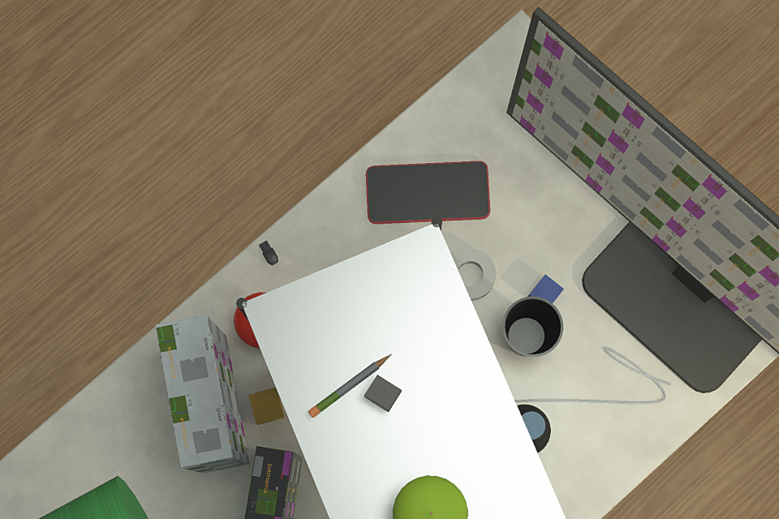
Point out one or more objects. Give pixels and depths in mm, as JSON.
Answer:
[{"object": "pencil", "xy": [347, 387], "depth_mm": 1384}, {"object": "block", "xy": [547, 289], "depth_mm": 1931}]

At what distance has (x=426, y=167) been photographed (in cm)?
197.0

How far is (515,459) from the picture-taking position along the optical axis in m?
1.380

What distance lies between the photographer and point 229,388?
1840mm

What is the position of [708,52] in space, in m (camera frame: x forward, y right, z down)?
(2.829, 0.582, -0.378)

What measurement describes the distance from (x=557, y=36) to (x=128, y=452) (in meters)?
0.784

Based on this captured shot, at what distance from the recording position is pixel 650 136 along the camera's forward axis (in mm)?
1541

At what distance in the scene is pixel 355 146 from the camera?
280.3 centimetres

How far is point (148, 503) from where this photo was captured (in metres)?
1.910

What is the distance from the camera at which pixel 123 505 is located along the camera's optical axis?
1.258 meters

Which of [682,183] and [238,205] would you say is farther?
[238,205]

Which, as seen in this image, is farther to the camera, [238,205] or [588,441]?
[238,205]

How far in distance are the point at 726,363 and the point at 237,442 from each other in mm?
613

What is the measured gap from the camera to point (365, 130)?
9.212 feet

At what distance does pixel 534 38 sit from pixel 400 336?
0.365 metres

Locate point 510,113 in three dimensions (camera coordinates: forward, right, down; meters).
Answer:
(1.865, 0.146, -0.176)

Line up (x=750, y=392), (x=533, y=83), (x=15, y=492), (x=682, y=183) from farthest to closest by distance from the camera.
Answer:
1. (x=750, y=392)
2. (x=15, y=492)
3. (x=533, y=83)
4. (x=682, y=183)

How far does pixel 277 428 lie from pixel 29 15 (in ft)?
4.093
